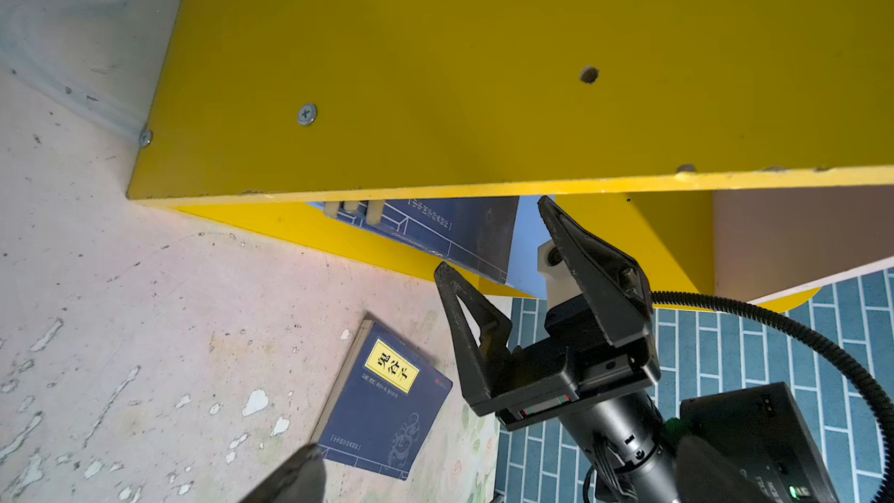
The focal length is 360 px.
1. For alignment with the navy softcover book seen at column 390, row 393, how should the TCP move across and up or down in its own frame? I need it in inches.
Left 5.0 inches, down 9.9 inches
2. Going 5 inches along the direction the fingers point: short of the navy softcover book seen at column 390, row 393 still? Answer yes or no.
Yes
